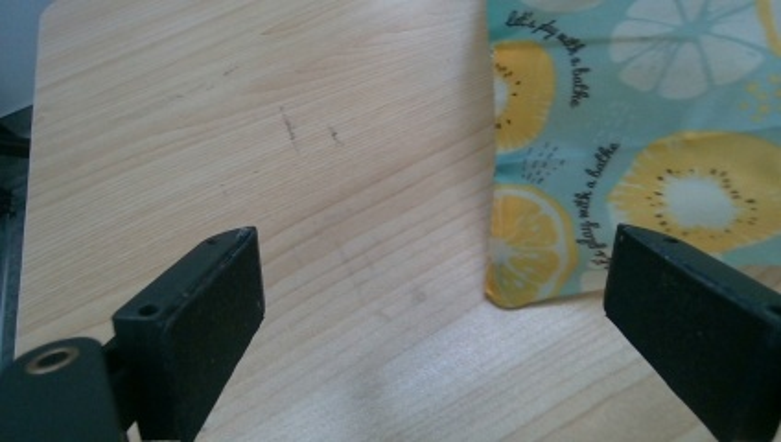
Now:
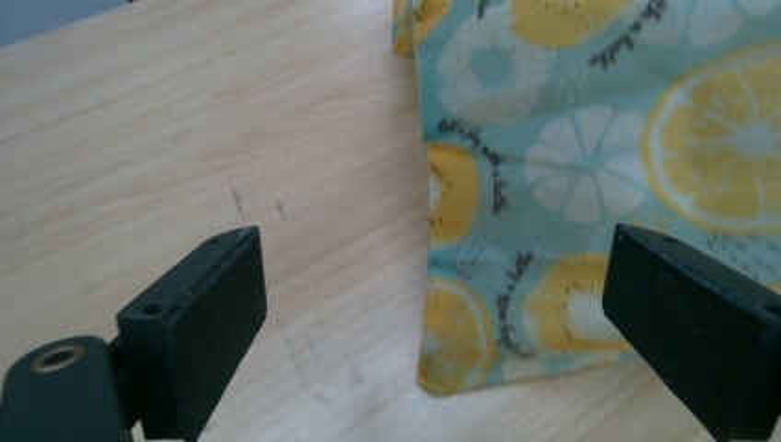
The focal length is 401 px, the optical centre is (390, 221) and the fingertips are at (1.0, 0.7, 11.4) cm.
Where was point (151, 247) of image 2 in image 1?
[205, 173]
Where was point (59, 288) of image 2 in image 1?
[117, 209]
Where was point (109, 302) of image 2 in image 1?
[165, 222]
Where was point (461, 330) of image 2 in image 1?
[536, 234]
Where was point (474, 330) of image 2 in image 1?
[551, 232]
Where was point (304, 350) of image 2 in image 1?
[363, 268]
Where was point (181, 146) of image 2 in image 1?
[232, 80]
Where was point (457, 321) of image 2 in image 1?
[531, 225]
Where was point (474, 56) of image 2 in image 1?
out of view
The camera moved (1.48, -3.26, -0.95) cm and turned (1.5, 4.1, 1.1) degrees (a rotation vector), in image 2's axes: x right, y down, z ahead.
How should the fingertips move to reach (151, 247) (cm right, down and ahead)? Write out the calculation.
Match in image 1: (205, 173)
Lens distortion: small
Corrected for the turn = (205, 173) rotated by (-1.5, -4.1, -1.1) degrees = (169, 186)
Parallax in y = 186 - 247 = -61 px
Pixels from centre = 186 - 221 = -35 px
Depth = (focal length × move down - pixels from centre × move ahead) / parallax = (401 × (-3.26) - (-35) × (-0.95)) / (-61) = (-1307.26 - 33.25) / (-61) = -1340.51 / (-61) = 22.0 cm
Right of the camera = (x - centre x) × depth / focal length = (151 - 390) × 22.0 / 401 = -13.1 cm
Down from the camera = (y - centre y) × depth / focal length = (247 - 221) × 22.0 / 401 = 1.4 cm
Offset = (right, down, depth) - fingertips = (-13.1, 1.4, 22.0) - (1.0, 0.7, 11.4) = (-14.1, 0.7, 10.6) cm
Between the fingers? no
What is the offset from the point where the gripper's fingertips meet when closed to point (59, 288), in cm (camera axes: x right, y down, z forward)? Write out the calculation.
Match in image 1: (117, 209)
Lens distortion: small
Corrected for the turn = (117, 209) rotated by (-1.5, -4.1, -1.1) degrees = (73, 225)
Parallax in y = 225 - 288 = -63 px
Pixels from centre = 225 - 221 = 4 px
Depth = (focal length × move down - pixels from centre × move ahead) / parallax = (401 × (-3.26) - 4 × (-0.95)) / (-63) = (-1307.26 - (-3.8)) / (-63) = -1303.46 / (-63) = 20.7 cm
Right of the camera ≈ -17.3 cm
Down from the camera ≈ 3.5 cm
Offset = (right, down, depth) - fingertips = (-17.3, 3.5, 20.7) - (1.0, 0.7, 11.4) = (-18.3, 2.8, 9.3) cm
Between the fingers? no
